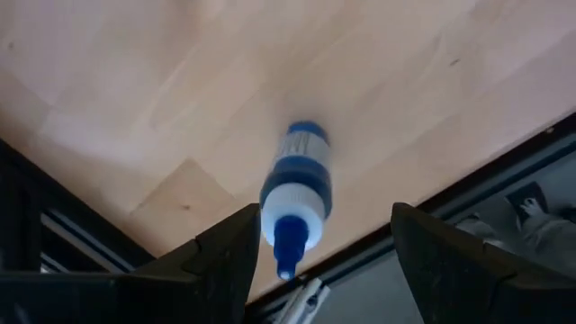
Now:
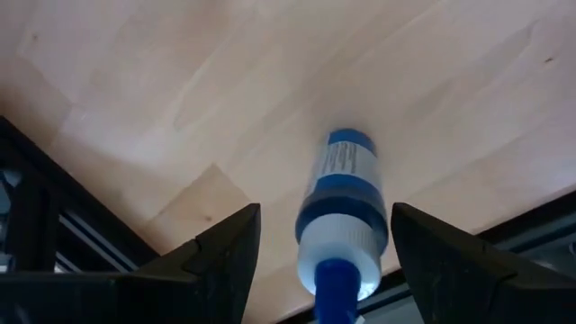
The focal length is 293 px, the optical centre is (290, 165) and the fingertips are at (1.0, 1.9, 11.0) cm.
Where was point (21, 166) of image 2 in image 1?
out of view
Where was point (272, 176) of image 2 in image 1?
[241, 165]
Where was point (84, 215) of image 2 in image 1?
[68, 213]
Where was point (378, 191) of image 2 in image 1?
[328, 171]
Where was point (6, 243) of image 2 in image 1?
out of view
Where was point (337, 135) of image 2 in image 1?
[295, 127]
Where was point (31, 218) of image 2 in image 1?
[14, 218]
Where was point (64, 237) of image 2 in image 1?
[49, 237]
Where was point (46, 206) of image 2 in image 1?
[26, 206]
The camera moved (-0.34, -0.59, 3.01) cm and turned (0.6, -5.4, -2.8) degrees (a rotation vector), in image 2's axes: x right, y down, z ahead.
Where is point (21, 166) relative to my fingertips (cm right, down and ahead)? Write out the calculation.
Same point in image 1: out of view, so can't triangulate
Depth by eye ≈ 22.3 cm
Right of the camera ≈ -20.8 cm
Down from the camera ≈ 0.1 cm
From the fingertips = (right, down, depth) − fingertips = (-20.8, 0.1, 22.3) − (1.0, 1.9, 11.0) = (-21.8, -1.8, 11.3) cm
Would closing now pinch that exact spot? no
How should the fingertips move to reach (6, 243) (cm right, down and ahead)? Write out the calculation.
Same point in image 1: out of view, so can't triangulate
Depth by eye ≈ 19.0 cm
Right of the camera ≈ -18.7 cm
Down from the camera ≈ 5.2 cm
From the fingertips = (right, down, depth) − fingertips = (-18.7, 5.2, 19.0) − (1.0, 1.9, 11.0) = (-19.7, 3.3, 8.0) cm
Would closing now pinch that exact spot? no
